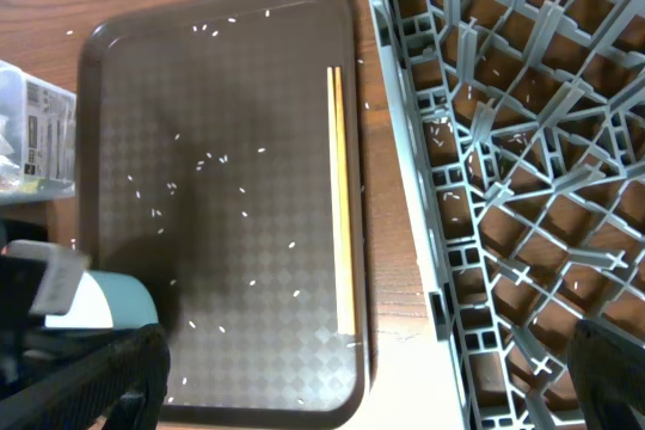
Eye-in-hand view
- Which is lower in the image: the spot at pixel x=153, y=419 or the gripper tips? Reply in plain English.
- The spot at pixel x=153, y=419 is lower in the image.
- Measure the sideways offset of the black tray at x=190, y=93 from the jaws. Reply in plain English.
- The left/right displacement of the black tray relative to the tool tip is 18.5 centimetres left.
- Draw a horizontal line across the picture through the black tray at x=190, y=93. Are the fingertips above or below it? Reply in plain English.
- The fingertips appear below the black tray at x=190, y=93 in the picture.
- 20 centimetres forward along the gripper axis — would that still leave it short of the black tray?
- Yep.
